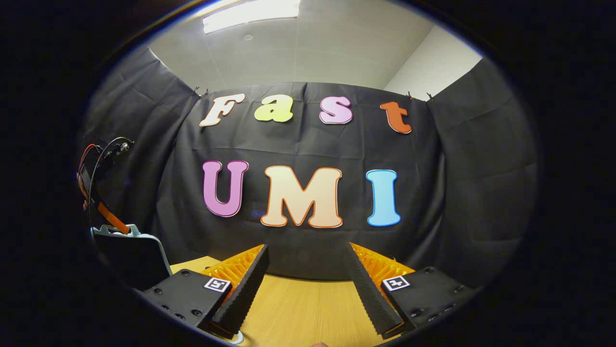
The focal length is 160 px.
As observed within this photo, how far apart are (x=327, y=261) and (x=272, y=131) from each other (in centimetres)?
79.9

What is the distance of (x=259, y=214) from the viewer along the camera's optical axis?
66.0 centimetres

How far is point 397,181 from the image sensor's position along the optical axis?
709mm

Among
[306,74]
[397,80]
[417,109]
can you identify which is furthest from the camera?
[306,74]

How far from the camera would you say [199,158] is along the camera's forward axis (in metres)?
0.715

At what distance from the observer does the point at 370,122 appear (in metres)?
0.809

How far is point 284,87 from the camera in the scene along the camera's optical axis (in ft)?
2.963

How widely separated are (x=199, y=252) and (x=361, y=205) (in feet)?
3.039

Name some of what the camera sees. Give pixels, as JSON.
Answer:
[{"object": "upright lid", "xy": [132, 255]}]

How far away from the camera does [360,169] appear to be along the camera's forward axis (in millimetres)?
742

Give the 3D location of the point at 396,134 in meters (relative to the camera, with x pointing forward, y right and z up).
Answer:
(0.779, 0.524, 0.288)

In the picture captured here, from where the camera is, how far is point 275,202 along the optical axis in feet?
2.221

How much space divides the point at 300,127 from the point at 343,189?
0.430 metres

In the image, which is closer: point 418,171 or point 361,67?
point 418,171

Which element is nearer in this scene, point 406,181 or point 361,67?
point 406,181

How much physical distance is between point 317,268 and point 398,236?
1.461 ft

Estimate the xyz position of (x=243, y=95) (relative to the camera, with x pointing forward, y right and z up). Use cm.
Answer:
(88.7, -46.2, 66.5)

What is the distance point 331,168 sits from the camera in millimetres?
743
